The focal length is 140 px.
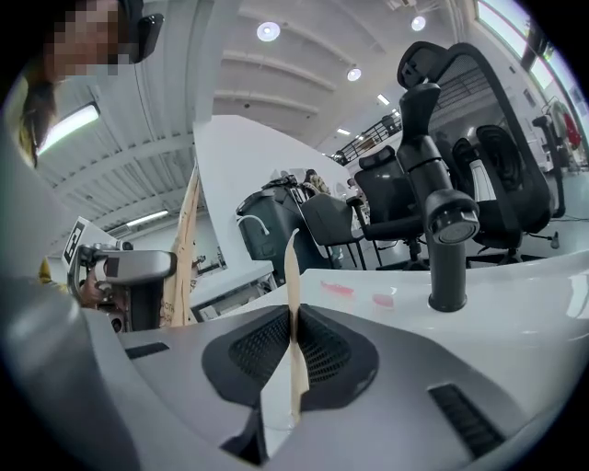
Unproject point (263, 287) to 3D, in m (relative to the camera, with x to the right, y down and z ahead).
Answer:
(-0.175, 0.283, 0.739)

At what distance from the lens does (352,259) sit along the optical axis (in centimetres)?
145.8

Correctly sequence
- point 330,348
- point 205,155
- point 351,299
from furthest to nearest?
point 205,155
point 351,299
point 330,348

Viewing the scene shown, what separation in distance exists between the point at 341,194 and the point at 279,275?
10.680 feet

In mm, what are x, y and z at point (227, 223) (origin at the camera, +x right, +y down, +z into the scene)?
(-736, -149, 1430)

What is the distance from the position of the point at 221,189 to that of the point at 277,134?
2315 millimetres

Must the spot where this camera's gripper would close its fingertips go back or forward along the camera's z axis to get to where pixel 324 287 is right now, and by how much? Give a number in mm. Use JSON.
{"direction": "forward", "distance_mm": 172}

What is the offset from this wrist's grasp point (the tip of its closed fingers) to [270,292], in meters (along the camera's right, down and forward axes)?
(-0.061, 0.101, 0.256)

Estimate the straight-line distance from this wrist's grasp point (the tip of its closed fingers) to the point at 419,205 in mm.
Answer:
154

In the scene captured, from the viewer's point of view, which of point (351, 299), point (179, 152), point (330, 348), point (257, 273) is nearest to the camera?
point (330, 348)

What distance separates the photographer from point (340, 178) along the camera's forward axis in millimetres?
3838

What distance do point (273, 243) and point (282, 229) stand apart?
14.5cm

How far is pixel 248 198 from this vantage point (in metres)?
1.125

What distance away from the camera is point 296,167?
2875 millimetres

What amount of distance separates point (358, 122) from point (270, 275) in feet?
21.595

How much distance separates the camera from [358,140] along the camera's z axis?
484.1cm

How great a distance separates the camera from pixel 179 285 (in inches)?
4.04

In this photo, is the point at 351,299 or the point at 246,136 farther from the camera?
the point at 246,136

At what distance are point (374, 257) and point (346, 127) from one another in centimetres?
609.7

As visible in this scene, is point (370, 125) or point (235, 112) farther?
point (370, 125)

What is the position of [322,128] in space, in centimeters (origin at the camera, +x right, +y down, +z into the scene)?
(115.4, -457.0, 493.2)

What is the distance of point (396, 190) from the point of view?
960 mm

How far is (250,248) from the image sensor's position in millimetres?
1334

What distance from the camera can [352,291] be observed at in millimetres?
219

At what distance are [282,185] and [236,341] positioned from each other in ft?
4.246

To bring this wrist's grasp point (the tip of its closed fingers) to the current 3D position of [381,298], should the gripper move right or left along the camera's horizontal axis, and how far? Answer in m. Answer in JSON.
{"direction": "right", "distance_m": 0.127}

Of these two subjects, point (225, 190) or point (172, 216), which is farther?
point (172, 216)
